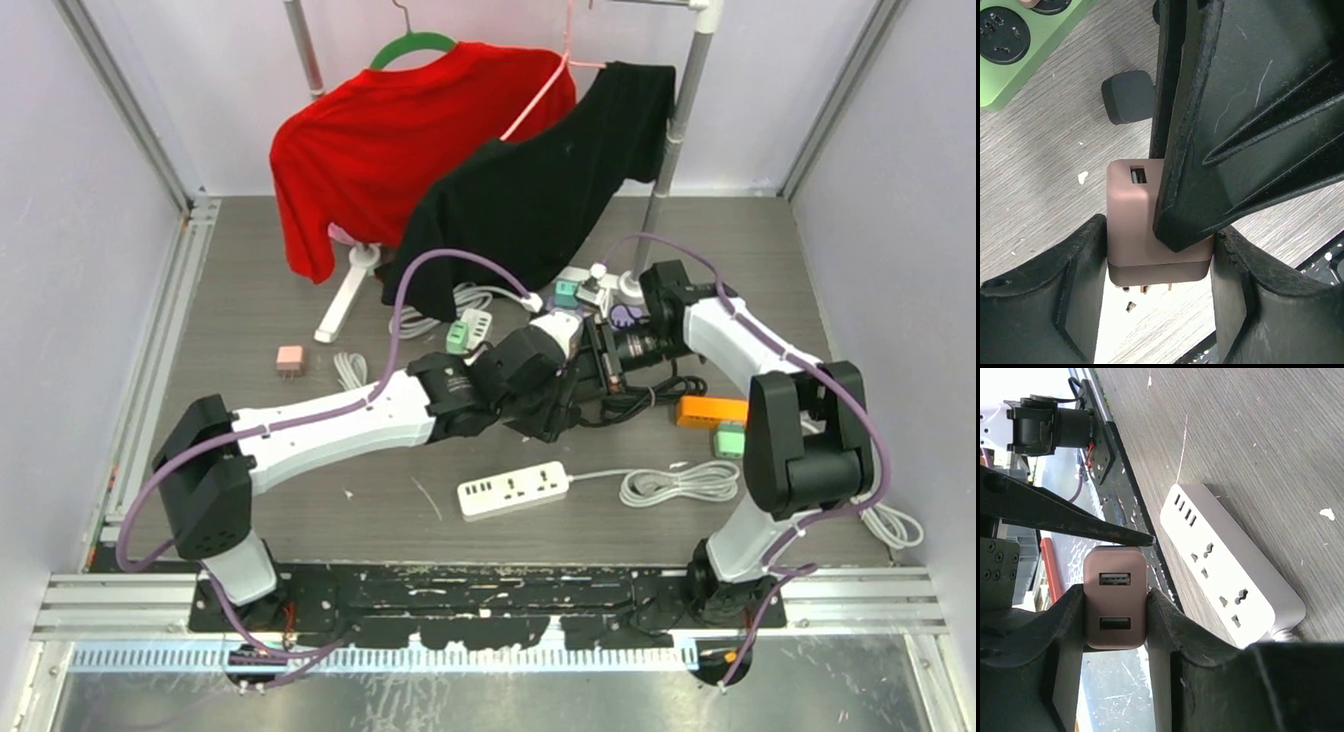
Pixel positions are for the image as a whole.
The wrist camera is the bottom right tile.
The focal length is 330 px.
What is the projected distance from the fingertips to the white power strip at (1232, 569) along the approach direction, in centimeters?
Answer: Around 6.9 cm forward.
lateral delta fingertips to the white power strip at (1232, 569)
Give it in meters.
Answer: Roughly 0.088 m right for the white power strip at (1232, 569).
